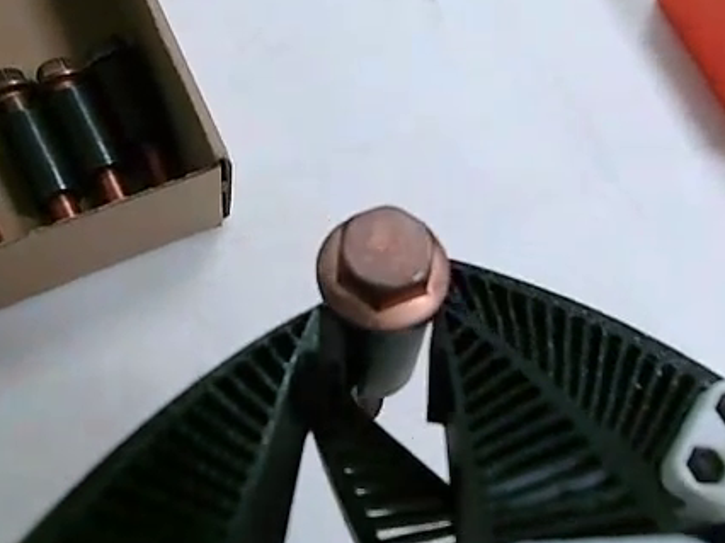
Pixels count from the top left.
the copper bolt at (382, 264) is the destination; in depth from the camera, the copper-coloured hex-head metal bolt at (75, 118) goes closer
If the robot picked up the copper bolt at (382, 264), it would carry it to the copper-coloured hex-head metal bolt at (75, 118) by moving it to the left in the frame.
